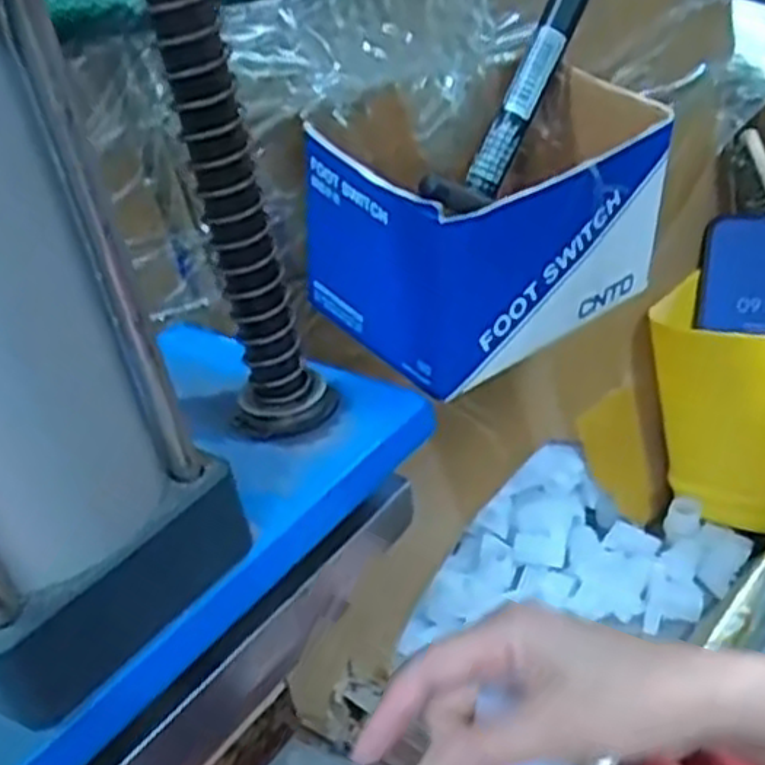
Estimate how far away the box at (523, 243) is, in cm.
34.8
